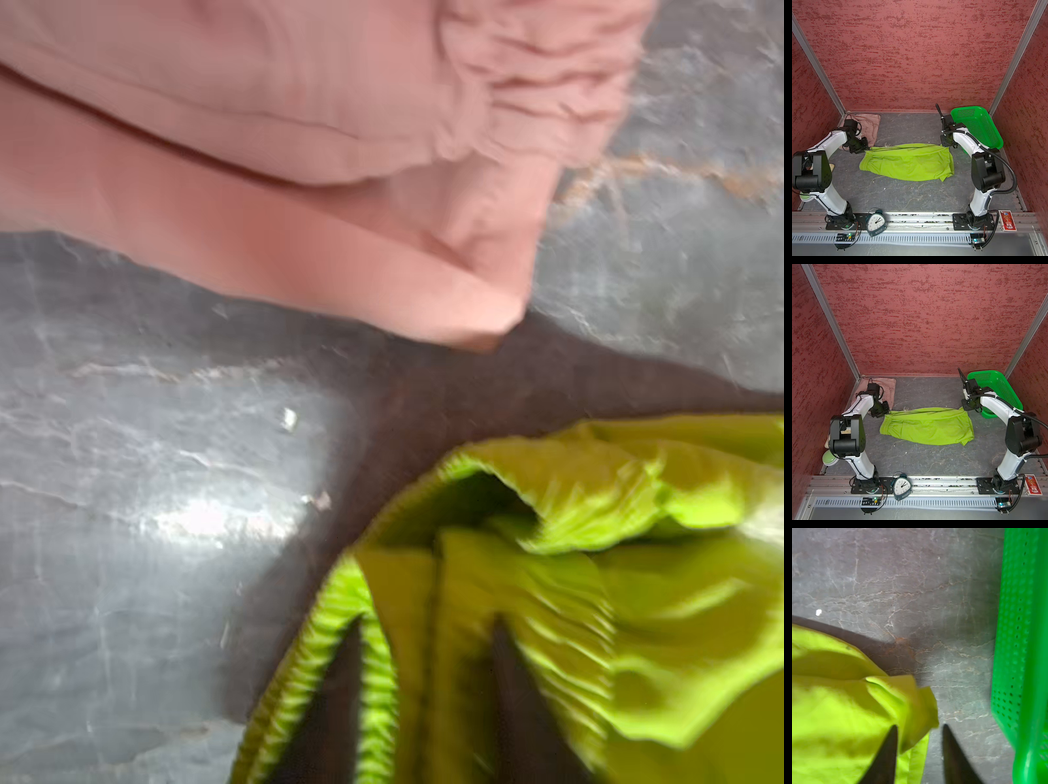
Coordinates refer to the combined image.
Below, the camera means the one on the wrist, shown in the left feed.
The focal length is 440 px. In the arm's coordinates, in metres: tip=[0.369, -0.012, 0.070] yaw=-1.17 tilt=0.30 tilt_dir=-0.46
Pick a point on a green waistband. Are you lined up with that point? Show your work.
Green waistband: pixel (551, 611)
Spot straight below the gripper: (381, 497)
Offset right in the picture ≈ 0.023 m
Offset up in the picture ≈ 0.012 m, ignoring height (the point only appears below the landing spot because of the viewpoint)
Picture right, in the arm's axes = (cos(yaw), sin(yaw)) = (cos(-1.17), sin(-1.17)) = (0.390, -0.921)
Picture up, in the arm's axes = (-sin(yaw), cos(yaw)) = (0.921, 0.390)
Move = offset right · picture right + offset up · picture up = 0.023 · (0.390, -0.921) + 0.012 · (0.921, 0.390) = (0.020, -0.017) m
New position = tip + move = (0.369, -0.012) + (0.020, -0.017) = (0.389, -0.029) m
Length of the move = √(0.020² + (-0.017)²) = 0.026 m
Lined up (within 0.02 m)? 0.026 ≥ 0.02, so no
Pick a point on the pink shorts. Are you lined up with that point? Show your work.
Pink shorts: pixel (279, 136)
Spot straight below the gripper: (381, 497)
Offset right in the picture ≈ -0.023 m
Offset up in the picture ≈ 0.095 m
Picture right, in the arm's axes = (cos(yaw), sin(yaw)) = (cos(-1.17), sin(-1.17)) = (0.390, -0.921)
Picture up, in the arm's axes = (-sin(yaw), cos(yaw)) = (0.921, 0.390)
Move = offset right · picture right + offset up · picture up = -0.023 · (0.390, -0.921) + 0.095 · (0.921, 0.390) = (0.079, 0.058) m
New position = tip + move = (0.369, -0.012) + (0.079, 0.058) = (0.448, 0.046) m
Length of the move = √(0.079² + 0.058²) = 0.098 m
Lined up (within 0.02 m)? 0.098 ≥ 0.02, so no
